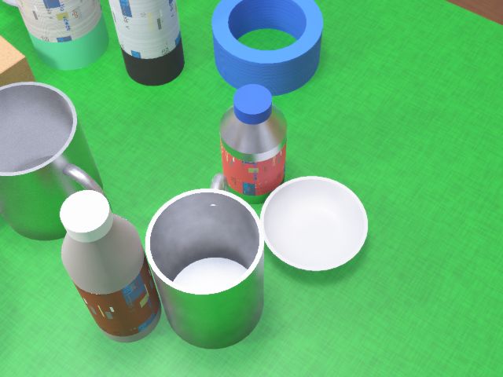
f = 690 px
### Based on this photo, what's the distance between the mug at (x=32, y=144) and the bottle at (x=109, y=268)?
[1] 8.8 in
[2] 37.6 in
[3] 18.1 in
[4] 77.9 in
1

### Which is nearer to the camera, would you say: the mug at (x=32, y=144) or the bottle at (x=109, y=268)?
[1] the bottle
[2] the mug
1

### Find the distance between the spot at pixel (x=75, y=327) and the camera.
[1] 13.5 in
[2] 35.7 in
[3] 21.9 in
3

